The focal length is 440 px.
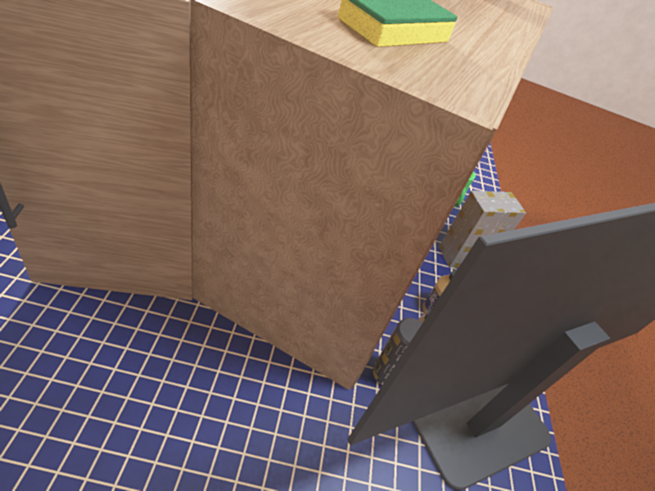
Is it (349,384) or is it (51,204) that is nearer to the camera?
(51,204)

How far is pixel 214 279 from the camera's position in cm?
70.6

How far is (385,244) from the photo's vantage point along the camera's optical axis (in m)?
0.50

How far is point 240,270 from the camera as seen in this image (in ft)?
2.16

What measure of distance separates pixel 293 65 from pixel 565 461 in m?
1.55

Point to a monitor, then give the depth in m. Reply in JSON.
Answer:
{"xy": [516, 338], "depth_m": 0.458}

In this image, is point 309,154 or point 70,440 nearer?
point 309,154

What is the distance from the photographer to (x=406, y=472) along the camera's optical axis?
0.64m

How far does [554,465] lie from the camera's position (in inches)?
27.60

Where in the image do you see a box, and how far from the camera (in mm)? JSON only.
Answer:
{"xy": [480, 222], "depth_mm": 867}

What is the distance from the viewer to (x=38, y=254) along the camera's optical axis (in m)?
0.68

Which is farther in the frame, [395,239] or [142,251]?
[142,251]

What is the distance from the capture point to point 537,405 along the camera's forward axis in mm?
771

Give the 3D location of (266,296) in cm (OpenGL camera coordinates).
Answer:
(-9.2, -7.8, -66.7)

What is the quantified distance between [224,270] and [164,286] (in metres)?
0.13

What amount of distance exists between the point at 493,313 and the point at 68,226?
1.918 feet

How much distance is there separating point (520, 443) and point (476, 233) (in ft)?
1.28

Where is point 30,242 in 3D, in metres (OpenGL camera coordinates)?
(-0.445, 0.004, -0.659)

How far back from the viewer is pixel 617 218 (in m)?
0.33
